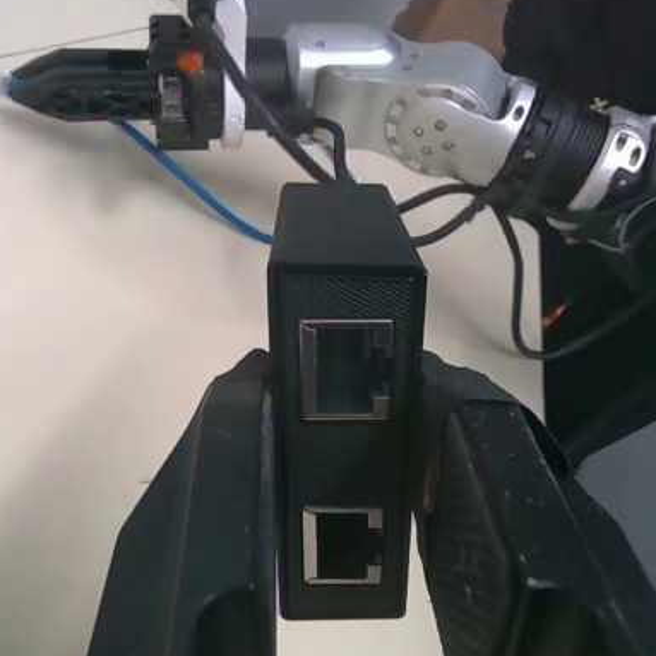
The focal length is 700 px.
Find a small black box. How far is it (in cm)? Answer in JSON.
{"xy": [345, 273], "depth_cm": 8.1}
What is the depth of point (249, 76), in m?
0.33
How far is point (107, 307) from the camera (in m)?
0.29
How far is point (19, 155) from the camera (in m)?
0.35
